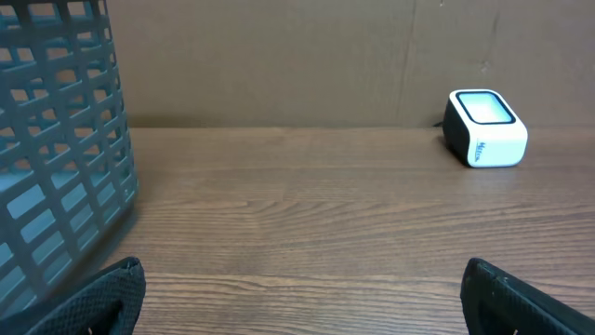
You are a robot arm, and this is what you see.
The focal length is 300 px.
The gap between the jaw tips and the large grey plastic basket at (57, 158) is about nine inches.
